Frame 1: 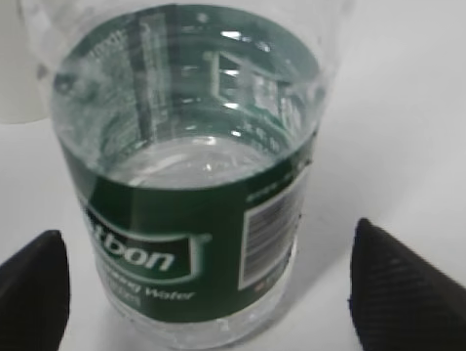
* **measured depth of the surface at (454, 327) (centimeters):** 7.9
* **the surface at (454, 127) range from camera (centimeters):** 21.0
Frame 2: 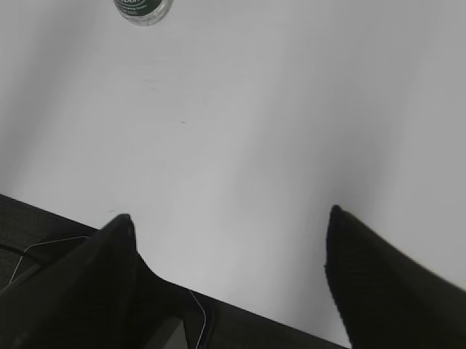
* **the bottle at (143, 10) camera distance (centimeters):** 39.2
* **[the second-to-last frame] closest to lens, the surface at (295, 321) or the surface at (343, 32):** surface at (295, 321)
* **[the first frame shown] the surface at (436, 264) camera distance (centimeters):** 16.5
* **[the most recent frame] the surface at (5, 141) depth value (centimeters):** 40.3
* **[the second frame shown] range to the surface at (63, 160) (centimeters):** 39.9
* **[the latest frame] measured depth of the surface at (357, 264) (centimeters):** 9.6
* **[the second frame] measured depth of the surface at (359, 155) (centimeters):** 39.7
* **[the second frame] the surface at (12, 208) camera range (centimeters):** 120.2
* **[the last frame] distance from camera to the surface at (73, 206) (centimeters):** 39.0
